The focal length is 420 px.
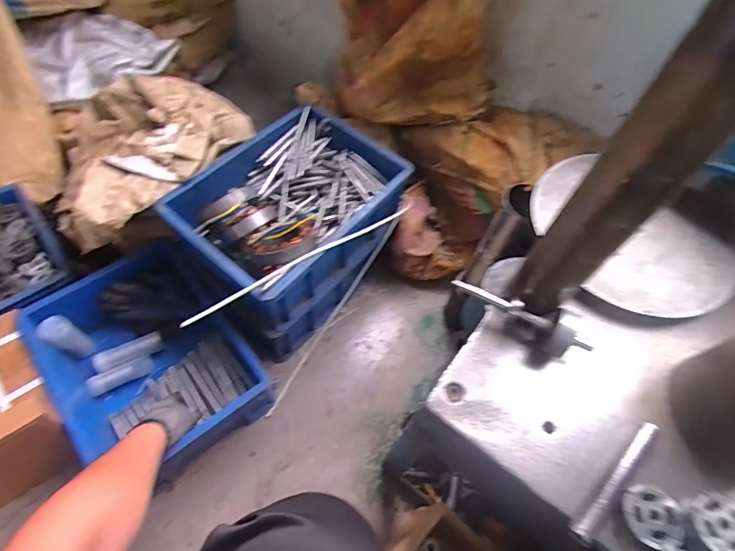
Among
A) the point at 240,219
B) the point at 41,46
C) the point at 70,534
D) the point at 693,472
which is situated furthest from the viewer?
the point at 41,46

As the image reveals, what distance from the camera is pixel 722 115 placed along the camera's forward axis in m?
0.263

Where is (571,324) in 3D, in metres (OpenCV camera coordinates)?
(0.252, 0.061, 0.524)

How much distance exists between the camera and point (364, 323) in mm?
982

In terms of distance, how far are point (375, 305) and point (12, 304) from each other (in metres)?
0.718

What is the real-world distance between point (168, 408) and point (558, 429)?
0.598m

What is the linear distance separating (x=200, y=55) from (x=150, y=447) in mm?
1222

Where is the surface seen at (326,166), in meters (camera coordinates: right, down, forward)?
(-0.088, -0.232, 0.900)

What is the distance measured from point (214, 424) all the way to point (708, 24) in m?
0.764

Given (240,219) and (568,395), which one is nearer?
(568,395)

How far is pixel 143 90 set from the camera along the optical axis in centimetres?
91.0

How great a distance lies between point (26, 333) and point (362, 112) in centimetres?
79.7

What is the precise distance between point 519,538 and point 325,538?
1.849 ft

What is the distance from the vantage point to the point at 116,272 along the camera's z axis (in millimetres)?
854

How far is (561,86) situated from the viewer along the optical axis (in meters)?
0.922

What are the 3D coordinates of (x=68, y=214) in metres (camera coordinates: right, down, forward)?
(-0.541, -0.111, 0.772)

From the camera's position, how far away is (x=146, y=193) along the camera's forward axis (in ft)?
2.564

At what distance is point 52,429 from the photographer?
688mm

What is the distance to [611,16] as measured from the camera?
804 mm

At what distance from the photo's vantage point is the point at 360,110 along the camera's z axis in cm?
95.2

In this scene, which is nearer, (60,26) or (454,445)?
(454,445)

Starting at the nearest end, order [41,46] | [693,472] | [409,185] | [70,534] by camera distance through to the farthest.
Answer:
[70,534], [693,472], [409,185], [41,46]

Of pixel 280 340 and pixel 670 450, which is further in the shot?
pixel 280 340
